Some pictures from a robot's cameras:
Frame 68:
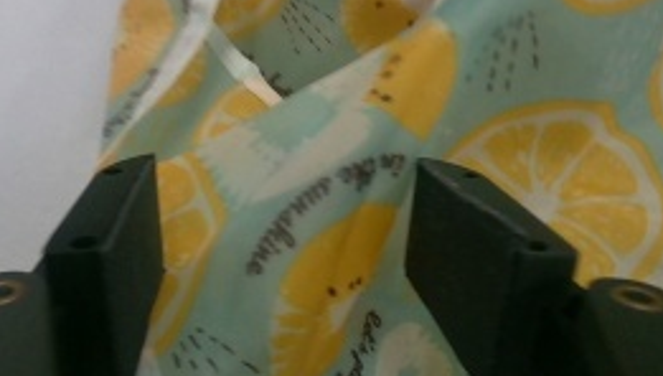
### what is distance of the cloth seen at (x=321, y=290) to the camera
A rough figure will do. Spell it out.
Four inches.

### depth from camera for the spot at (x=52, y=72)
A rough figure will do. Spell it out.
Eight inches.

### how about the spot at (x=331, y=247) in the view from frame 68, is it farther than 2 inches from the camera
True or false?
True.

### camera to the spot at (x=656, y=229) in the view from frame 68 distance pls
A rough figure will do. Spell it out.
Six inches.

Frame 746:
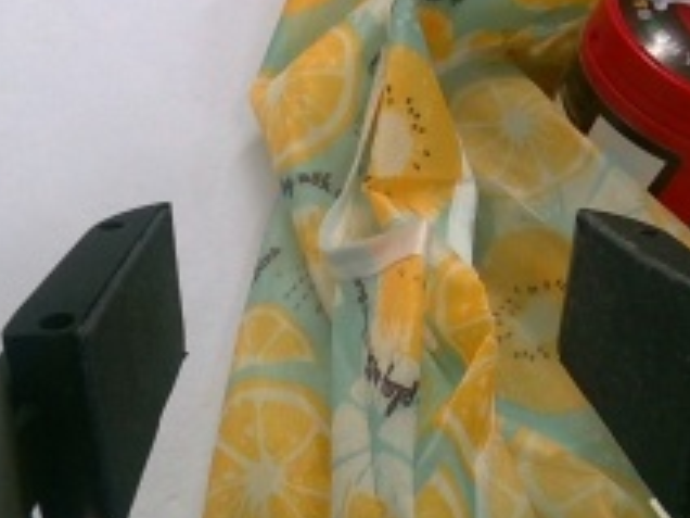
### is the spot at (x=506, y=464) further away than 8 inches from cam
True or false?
False.

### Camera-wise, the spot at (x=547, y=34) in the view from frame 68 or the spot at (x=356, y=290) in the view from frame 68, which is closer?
The spot at (x=356, y=290) in the view from frame 68.

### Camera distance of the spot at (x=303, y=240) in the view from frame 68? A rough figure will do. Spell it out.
Four inches.

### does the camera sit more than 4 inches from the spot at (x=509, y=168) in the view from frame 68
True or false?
True.

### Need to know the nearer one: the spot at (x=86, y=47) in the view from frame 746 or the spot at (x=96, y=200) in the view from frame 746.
The spot at (x=96, y=200) in the view from frame 746.

